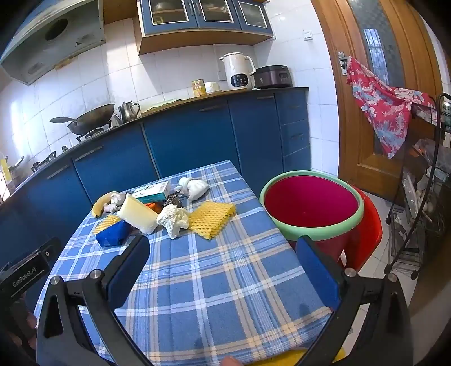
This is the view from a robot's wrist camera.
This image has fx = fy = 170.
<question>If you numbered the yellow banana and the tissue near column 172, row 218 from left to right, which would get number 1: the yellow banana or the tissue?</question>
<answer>the yellow banana</answer>
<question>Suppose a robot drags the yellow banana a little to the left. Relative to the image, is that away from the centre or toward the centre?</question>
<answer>away from the centre</answer>
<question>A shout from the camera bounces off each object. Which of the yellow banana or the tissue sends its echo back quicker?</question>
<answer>the tissue</answer>
